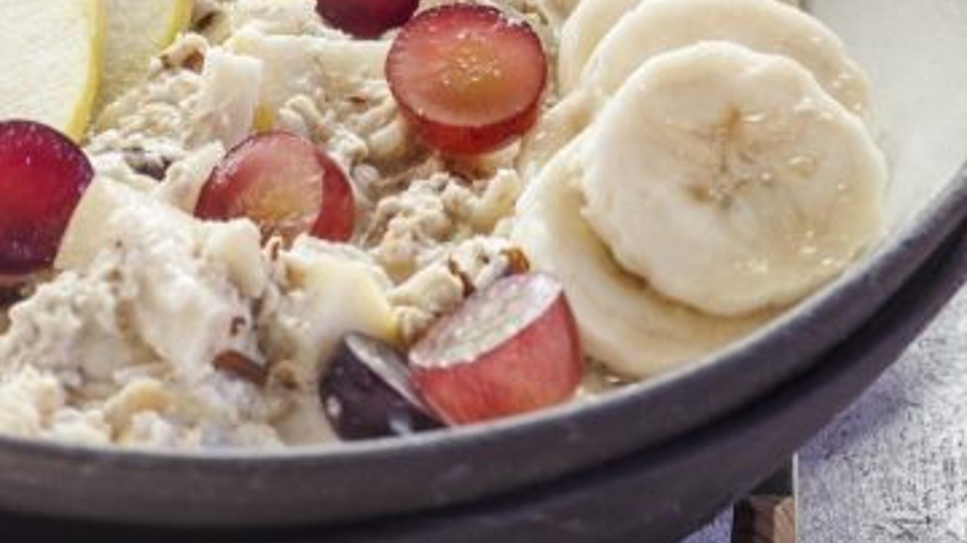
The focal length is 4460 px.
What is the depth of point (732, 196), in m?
0.53
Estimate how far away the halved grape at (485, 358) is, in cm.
50.8
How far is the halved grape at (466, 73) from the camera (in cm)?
55.0
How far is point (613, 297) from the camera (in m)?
0.52
